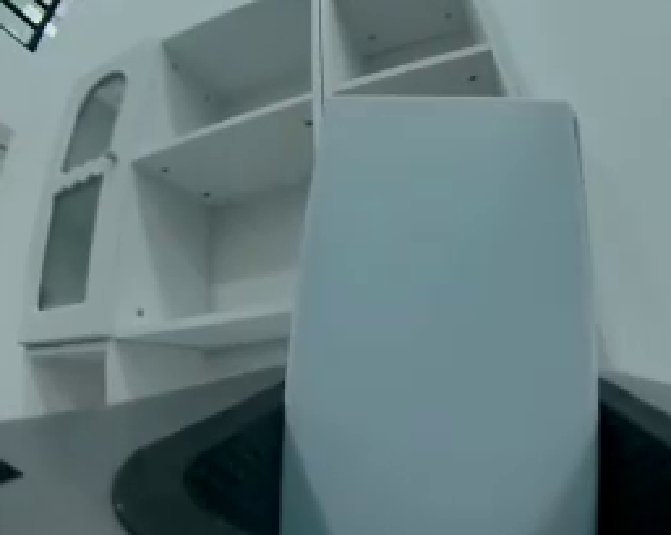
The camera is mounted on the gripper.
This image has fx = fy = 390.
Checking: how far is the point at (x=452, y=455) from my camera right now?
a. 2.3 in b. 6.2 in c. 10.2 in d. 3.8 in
d
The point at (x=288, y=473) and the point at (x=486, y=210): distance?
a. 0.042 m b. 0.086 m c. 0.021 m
b
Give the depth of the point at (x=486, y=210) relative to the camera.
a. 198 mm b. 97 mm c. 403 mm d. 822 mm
b
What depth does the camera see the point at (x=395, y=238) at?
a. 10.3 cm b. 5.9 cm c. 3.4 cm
a
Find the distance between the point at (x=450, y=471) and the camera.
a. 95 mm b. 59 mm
a
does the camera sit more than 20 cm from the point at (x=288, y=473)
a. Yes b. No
b
